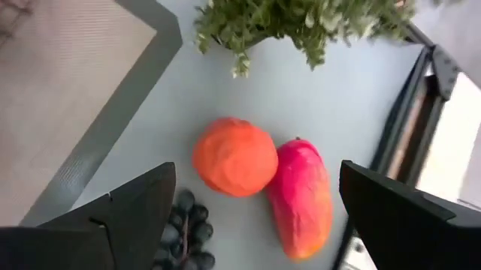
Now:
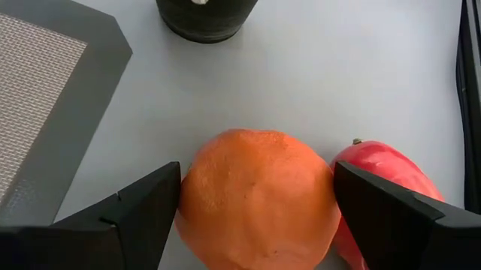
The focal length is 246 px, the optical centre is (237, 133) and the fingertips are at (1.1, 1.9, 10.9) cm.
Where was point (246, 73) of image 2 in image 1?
[248, 76]
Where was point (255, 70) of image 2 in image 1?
[254, 75]
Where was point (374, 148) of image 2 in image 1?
[303, 145]
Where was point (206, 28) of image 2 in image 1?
[231, 43]
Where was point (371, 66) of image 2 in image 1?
[332, 92]
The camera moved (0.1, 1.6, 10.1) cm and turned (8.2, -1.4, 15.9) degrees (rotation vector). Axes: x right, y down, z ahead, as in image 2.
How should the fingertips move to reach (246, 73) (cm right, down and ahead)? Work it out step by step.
Same point in image 1: (248, 76)
Lens distortion: small
Without the rotation = (248, 76) rotated by (-8.2, 1.4, -15.9) degrees = (243, 110)
Disparity in y = 110 - 73 = 37 px
Pixels from centre = 110 - 133 = -23 px
Depth = (focal length × move down - pixels from centre × move ahead) / disparity = (246 × 1.6 - (-23) × 10.1) / 37 = (393.6 - (-232.3)) / 37 = 625.9 / 37 = 16.9 cm
Right of the camera = (x - centre x) × depth / focal length = (246 - 237) × 16.9 / 246 = 0.6 cm
Down from the camera = (y - centre y) × depth / focal length = (73 - 133) × 16.9 / 246 = -4.1 cm
Offset = (right, down, depth) - fingertips = (0.6, -4.1, 16.9) - (1.1, 1.9, 10.9) = (-0.5, -6.0, 6.0) cm
Between the fingers? no
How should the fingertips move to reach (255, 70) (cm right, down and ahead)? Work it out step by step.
Same point in image 1: (254, 75)
Lens distortion: small
Without the rotation = (254, 75) rotated by (-8.2, 1.4, -15.9) degrees = (248, 108)
Disparity in y = 108 - 70 = 38 px
Pixels from centre = 108 - 133 = -25 px
Depth = (focal length × move down - pixels from centre × move ahead) / disparity = (246 × 1.6 - (-25) × 10.1) / 38 = (393.6 - (-252.5)) / 38 = 646.1 / 38 = 17.0 cm
Right of the camera = (x - centre x) × depth / focal length = (255 - 237) × 17.0 / 246 = 1.2 cm
Down from the camera = (y - centre y) × depth / focal length = (70 - 133) × 17.0 / 246 = -4.4 cm
Offset = (right, down, depth) - fingertips = (1.2, -4.4, 17.0) - (1.1, 1.9, 10.9) = (0.1, -6.3, 6.1) cm
Between the fingers? no
